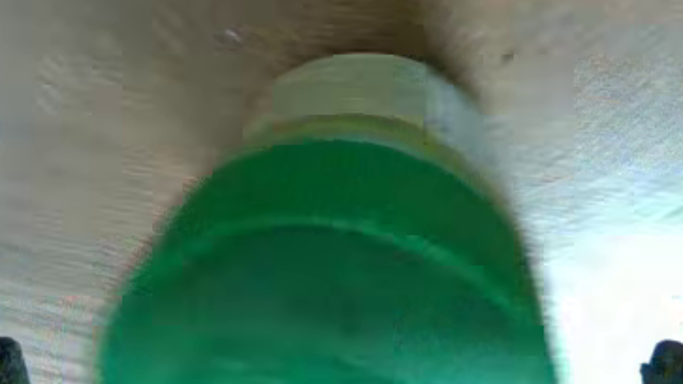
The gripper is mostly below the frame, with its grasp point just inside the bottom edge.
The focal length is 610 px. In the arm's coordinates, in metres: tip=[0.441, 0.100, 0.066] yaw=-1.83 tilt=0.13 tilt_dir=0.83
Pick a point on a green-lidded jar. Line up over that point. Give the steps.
Green-lidded jar: pixel (326, 358)
Going straight down, the gripper lands at: (326, 374)
Gap right in the picture ≈ 0.001 m
Gap up in the picture ≈ 0.013 m
Picture right, in the arm's axes = (cos(yaw), sin(yaw)) = (cos(-1.83), sin(-1.83)) = (-0.256, -0.967)
Picture up, in the arm's axes = (-sin(yaw), cos(yaw)) = (0.967, -0.256)
Move = gap right × picture right + gap up × picture up = 0.001 × (-0.256, -0.967) + 0.013 × (0.967, -0.256) = (0.012, -0.004) m
New position = tip + move = (0.441, 0.100) + (0.012, -0.004) = (0.453, 0.096) m
Length of the move = √(0.012² + (-0.004)²) = 0.013 m
Lined up to begin with (within 0.02 m)? 0.013 < 0.02, so yes
